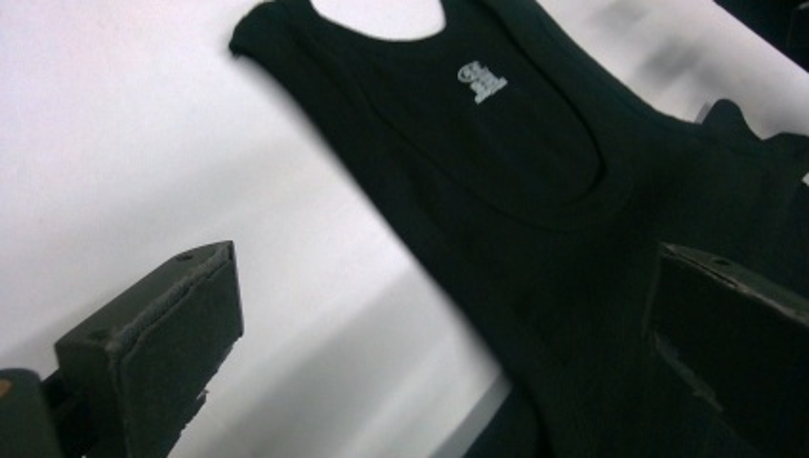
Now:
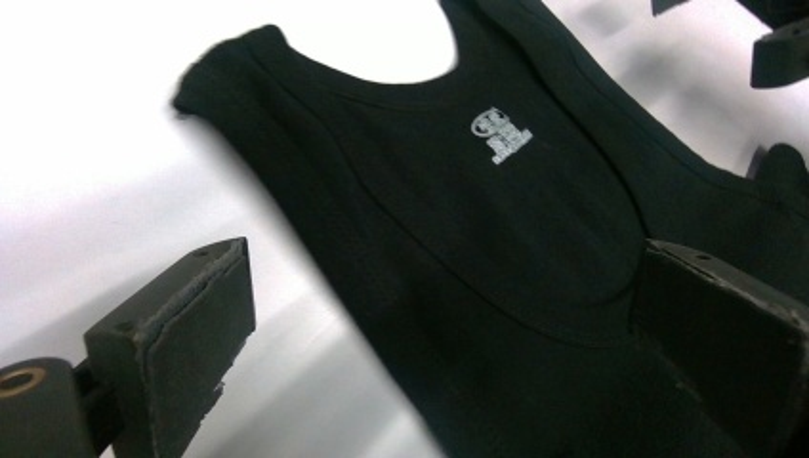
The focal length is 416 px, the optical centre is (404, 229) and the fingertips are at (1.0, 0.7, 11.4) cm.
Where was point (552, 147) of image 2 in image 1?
[523, 92]
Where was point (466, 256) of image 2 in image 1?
[455, 163]
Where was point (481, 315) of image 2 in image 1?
[467, 203]
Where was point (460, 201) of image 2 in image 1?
[450, 126]
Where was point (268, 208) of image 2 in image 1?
[309, 127]
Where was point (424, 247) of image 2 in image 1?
[423, 155]
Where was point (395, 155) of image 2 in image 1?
[399, 91]
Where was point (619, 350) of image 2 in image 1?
[575, 235]
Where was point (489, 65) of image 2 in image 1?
[471, 28]
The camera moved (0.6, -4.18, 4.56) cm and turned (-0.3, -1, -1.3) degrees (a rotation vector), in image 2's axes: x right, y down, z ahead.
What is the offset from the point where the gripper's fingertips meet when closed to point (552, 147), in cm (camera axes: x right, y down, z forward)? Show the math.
In image 1: (523, 92)
Lens distortion: small
Corrected for the turn = (523, 92) rotated by (0.3, 1, 1.3) degrees = (534, 92)
Shift in y = 92 - 147 = -55 px
Pixels from centre = 92 - 229 = -137 px
Depth = (focal length × move down - pixels from centre × move ahead) / shift = (416 × (-4.18) - (-137) × 4.56) / (-55) = (-1738.88 - (-624.72)) / (-55) = -1114.16 / (-55) = 20.3 cm
Right of the camera = (x - centre x) × depth / focal length = (552 - 404) × 20.3 / 416 = 7.2 cm
Down from the camera = (y - centre y) × depth / focal length = (147 - 229) × 20.3 / 416 = -4.0 cm
Offset = (right, down, depth) - fingertips = (7.2, -4.0, 20.3) - (1.0, 0.7, 11.4) = (6.2, -4.7, 8.9) cm
Between the fingers? no
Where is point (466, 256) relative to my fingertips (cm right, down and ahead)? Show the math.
In image 1: (455, 163)
Lens distortion: small
Corrected for the turn = (455, 163) rotated by (0.3, 1, 1.3) degrees = (464, 162)
Shift in y = 162 - 256 = -94 px
Pixels from centre = 162 - 229 = -67 px
Depth = (focal length × move down - pixels from centre × move ahead) / shift = (416 × (-4.18) - (-67) × 4.56) / (-94) = (-1738.88 - (-305.52)) / (-94) = -1433.36 / (-94) = 15.2 cm
Right of the camera = (x - centre x) × depth / focal length = (466 - 404) × 15.2 / 416 = 2.3 cm
Down from the camera = (y - centre y) × depth / focal length = (256 - 229) × 15.2 / 416 = 1.0 cm
Offset = (right, down, depth) - fingertips = (2.3, 1.0, 15.2) - (1.0, 0.7, 11.4) = (1.3, 0.3, 3.8) cm
Between the fingers? no
